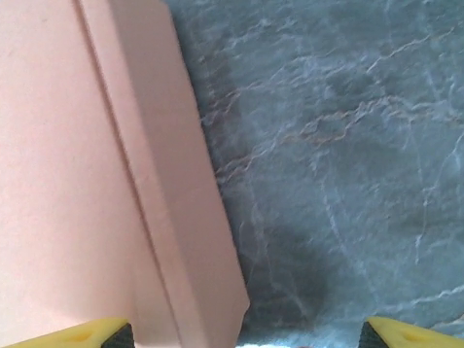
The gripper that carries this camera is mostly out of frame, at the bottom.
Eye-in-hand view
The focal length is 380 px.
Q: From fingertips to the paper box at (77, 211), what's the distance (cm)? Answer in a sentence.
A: The paper box sits 5.2 centimeters from the gripper's fingertips.
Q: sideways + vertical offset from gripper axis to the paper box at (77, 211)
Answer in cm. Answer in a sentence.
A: The in-plane displacement from the gripper axis to the paper box at (77, 211) amounts to 4.2 centimeters to the left and 2.7 centimeters up.
